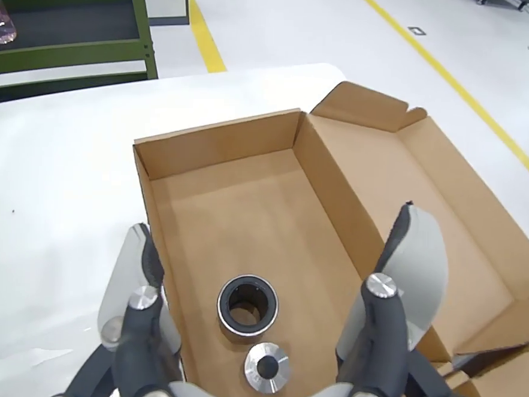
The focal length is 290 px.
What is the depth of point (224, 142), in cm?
35.9
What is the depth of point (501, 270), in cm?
36.8
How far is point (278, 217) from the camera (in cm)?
36.0
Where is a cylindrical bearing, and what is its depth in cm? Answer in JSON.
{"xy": [248, 301], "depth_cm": 28.1}
